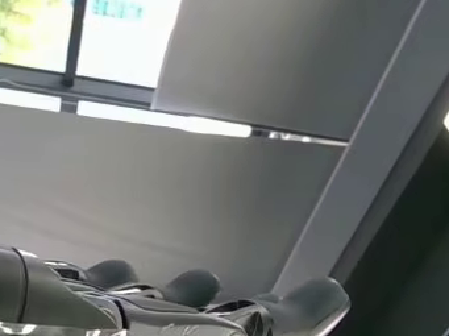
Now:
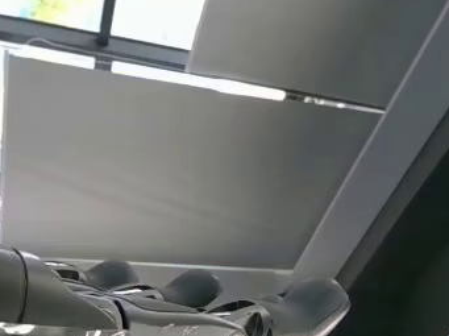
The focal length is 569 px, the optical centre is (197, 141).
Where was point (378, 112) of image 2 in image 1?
[342, 145]
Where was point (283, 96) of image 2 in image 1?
[249, 133]
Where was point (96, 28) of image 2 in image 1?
[62, 68]
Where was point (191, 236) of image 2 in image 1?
[161, 274]
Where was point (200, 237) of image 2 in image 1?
[171, 275]
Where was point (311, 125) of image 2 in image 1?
[277, 160]
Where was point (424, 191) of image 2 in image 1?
[389, 221]
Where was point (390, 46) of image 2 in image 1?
[350, 80]
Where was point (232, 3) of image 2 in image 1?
[195, 41]
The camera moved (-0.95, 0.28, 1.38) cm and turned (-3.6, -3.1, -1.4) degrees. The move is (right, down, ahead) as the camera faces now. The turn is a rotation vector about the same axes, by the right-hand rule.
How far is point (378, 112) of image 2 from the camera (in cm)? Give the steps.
Same point in image 1: (342, 145)
Lens distortion: small
Without the rotation = (342, 145) rotated by (3.6, 3.1, 1.4) degrees = (376, 113)
Shift in x = 376 - 378 = -2 px, too small to triangulate
Depth ≈ 229.4 cm
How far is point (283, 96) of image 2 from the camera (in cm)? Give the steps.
Same point in image 1: (249, 133)
Lens distortion: small
Without the rotation = (249, 133) rotated by (3.6, 3.1, 1.4) degrees = (281, 99)
Shift in y = 99 - 96 = 3 px, too small to triangulate
Depth ≈ 224.7 cm
